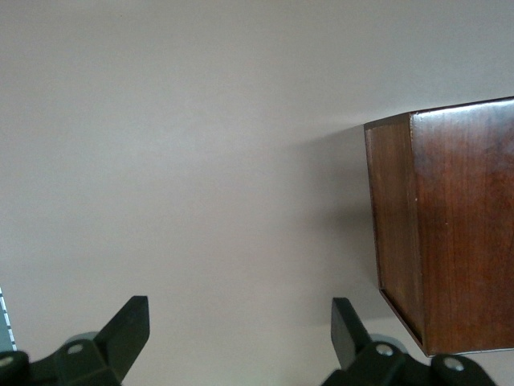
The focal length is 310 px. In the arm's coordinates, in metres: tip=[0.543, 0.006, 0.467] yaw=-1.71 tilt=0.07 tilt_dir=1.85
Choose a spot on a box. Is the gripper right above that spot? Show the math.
Box: pixel (442, 234)
Spot straight below the gripper: (269, 199)
Offset right in the image ≈ 0.238 m
Offset up in the image ≈ -0.023 m
Image right, in the arm's axes = (cos(yaw), sin(yaw)) = (cos(-1.71), sin(-1.71)) = (-0.139, -0.990)
Image up, in the arm's axes = (-sin(yaw), cos(yaw)) = (0.990, -0.139)
Move = offset right × image right + offset up × image up = 0.238 × (-0.139, -0.990) + (-0.023) × (0.990, -0.139) = (-0.056, -0.232) m
New position = tip + move = (0.543, 0.006) + (-0.056, -0.232) = (0.487, -0.226) m
Distance to move = √((-0.056)² + (-0.232)²) = 0.239 m
Lined up (within 0.02 m)? 0.239 ≥ 0.02, so no
